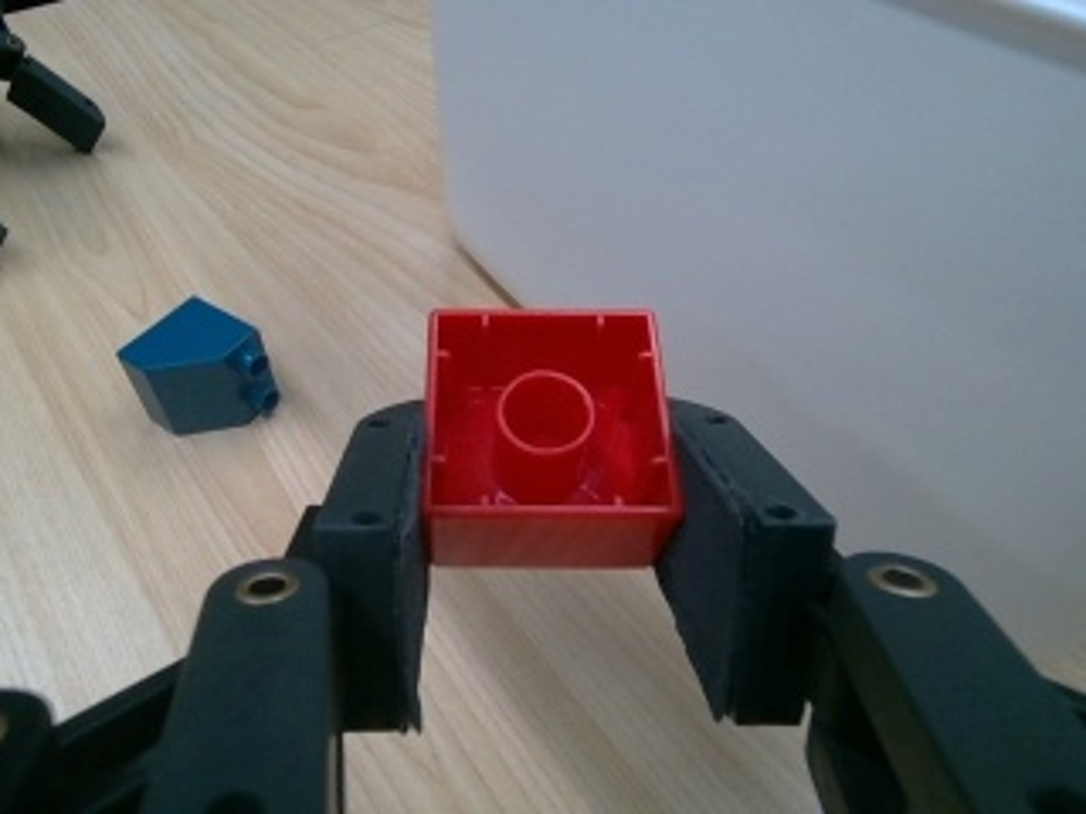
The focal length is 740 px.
Input: To drag the red block at (548, 473) away from the blue brick at (195, 364), should I pull it leftward in the picture?
[A] yes
[B] no
Output: [B]
Input: Would the red block at (548, 473) need a longer hook than the blue brick at (195, 364) to pull it in to the camera?
[A] no
[B] yes
Output: [A]
Input: Suppose a bug flipped the camera feed horizontally. Would the blue brick at (195, 364) then show up to the left or right of the red block at (548, 473)?
[A] left
[B] right
Output: [B]
Input: If someone said the red block at (548, 473) is farther from the camera than the blue brick at (195, 364), would they be right or wrong?
[A] right
[B] wrong
Output: [B]
